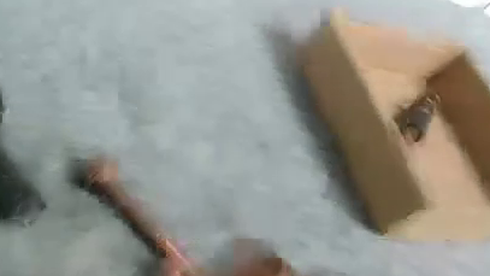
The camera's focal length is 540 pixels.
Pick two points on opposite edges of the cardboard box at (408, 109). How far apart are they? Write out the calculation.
Actual size: about 15.6 cm
Opposite edges: (356, 21), (484, 238)
Size in the image = sqrt((484 - 356)^2 + (238 - 21)^2) = 252 px
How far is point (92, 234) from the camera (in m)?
0.225
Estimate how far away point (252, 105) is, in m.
0.310
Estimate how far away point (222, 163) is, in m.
0.276
